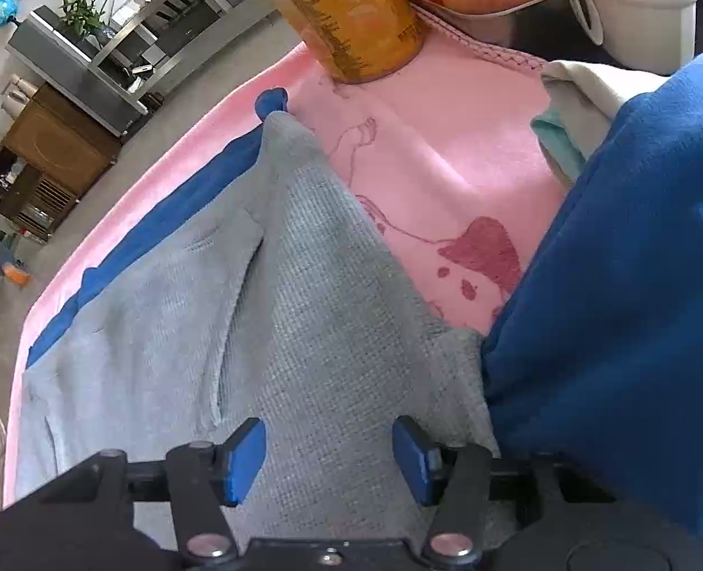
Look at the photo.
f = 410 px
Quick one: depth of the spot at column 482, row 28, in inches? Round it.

8 in.

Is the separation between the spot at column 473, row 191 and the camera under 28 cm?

Yes.

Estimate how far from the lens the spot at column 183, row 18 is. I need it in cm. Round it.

161 cm.

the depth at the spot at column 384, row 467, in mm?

133 mm.

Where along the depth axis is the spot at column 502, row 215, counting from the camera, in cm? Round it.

16 cm.

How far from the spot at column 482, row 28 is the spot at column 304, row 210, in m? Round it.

0.16 m.

